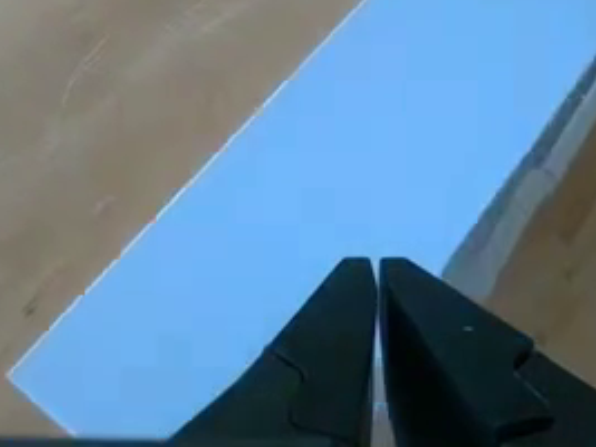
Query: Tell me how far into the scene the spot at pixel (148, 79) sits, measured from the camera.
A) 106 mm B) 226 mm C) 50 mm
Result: B
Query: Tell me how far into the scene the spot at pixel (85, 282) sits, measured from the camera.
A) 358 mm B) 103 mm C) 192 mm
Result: C
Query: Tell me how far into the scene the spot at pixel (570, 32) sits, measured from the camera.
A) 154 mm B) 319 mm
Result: A
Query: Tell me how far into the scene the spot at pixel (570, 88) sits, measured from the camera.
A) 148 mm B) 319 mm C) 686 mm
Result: A
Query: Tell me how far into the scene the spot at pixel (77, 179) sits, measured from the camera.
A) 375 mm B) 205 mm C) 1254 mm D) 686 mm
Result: B
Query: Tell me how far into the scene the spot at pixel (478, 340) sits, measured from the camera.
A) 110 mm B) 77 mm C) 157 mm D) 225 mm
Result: B
